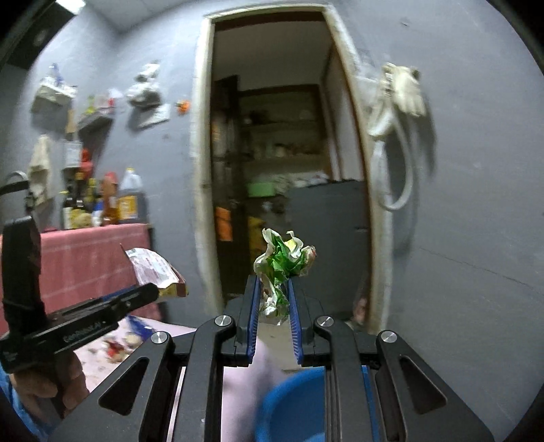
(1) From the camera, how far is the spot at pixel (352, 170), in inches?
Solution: It's about 58.6 inches away.
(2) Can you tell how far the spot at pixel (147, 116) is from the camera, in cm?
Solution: The spot at pixel (147, 116) sits about 76.7 centimeters away.
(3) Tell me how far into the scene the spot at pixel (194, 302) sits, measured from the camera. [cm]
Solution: Somewhere near 82.0 centimeters.
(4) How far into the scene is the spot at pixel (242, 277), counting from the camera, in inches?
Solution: It's roughly 65.6 inches from the lens.
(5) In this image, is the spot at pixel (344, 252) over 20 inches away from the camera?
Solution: yes
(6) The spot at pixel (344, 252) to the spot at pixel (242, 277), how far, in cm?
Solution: About 88.0 centimeters, straight-line.
